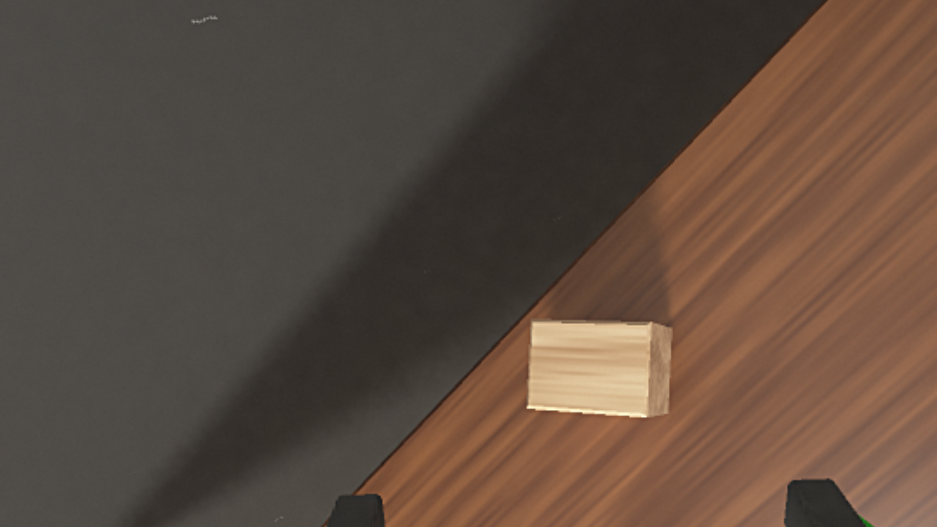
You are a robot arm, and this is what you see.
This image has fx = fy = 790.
1. The block: how far in front of the fingers, along the direction the hand points? Give it in centimetres. Digits only.
9.5
2. How far from the tips of my gripper is the spot at pixel (737, 463)? Give it in centimetres. Digits only.
12.2
3. State whether the block appears left or right of the gripper.
right
